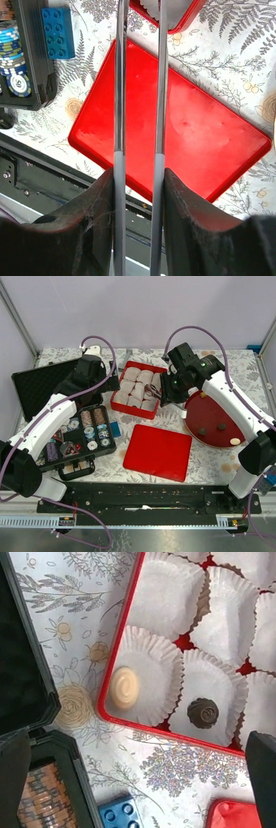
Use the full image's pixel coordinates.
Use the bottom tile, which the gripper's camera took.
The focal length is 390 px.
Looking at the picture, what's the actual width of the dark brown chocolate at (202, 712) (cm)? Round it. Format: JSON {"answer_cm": 3}
